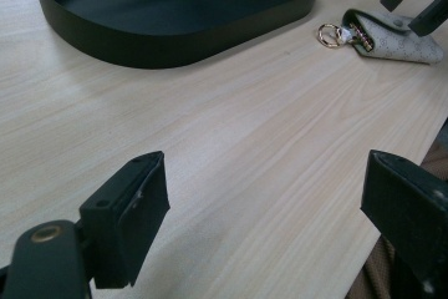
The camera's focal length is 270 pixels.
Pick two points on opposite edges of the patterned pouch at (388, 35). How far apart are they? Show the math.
Actual span ≈ 12.9 cm
Edges: (320, 28), (433, 40)
Span in pixels = √((433 - 320)² + (40 - 28)²) = 114 px
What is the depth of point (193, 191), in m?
0.156
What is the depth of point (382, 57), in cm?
28.8
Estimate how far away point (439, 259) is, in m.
0.063
